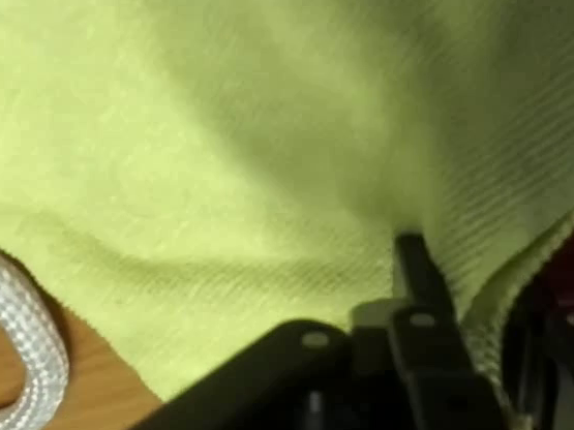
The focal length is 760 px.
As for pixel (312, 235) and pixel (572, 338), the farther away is pixel (312, 235).
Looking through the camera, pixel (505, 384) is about 14.4 centimeters away.
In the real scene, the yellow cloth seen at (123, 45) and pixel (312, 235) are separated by 6.1 centimeters, point to point.
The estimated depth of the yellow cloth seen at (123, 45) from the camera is 16.5 centimeters.
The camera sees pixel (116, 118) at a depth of 17.8 centimeters.
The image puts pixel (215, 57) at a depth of 16.2 centimeters.
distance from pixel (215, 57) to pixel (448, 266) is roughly 6.6 centimeters
